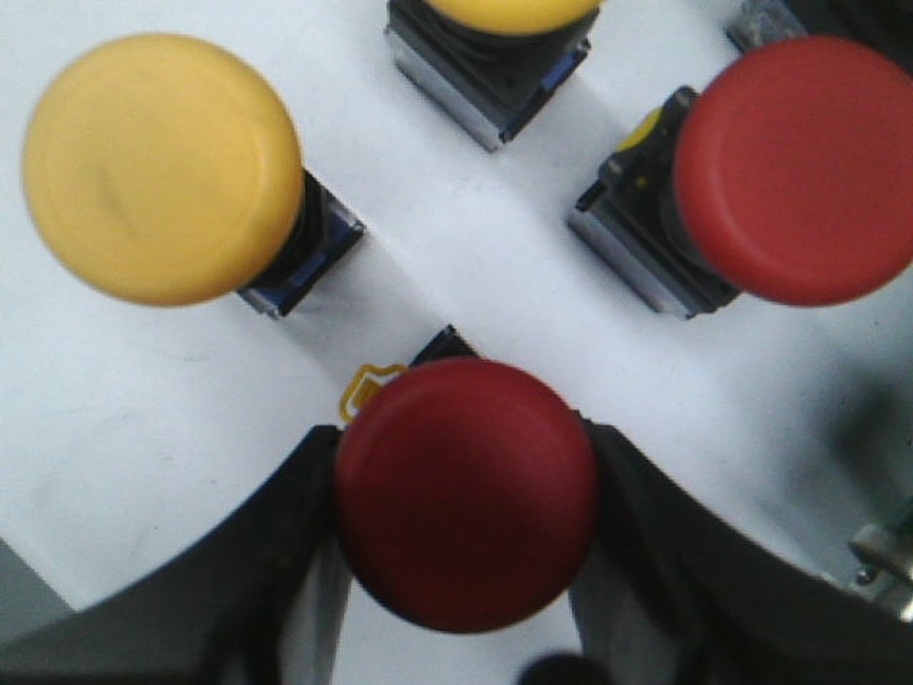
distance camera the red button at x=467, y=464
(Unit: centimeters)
Around 10.0 centimeters.

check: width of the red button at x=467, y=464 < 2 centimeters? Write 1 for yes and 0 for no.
0

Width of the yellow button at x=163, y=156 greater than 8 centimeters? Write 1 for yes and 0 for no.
0

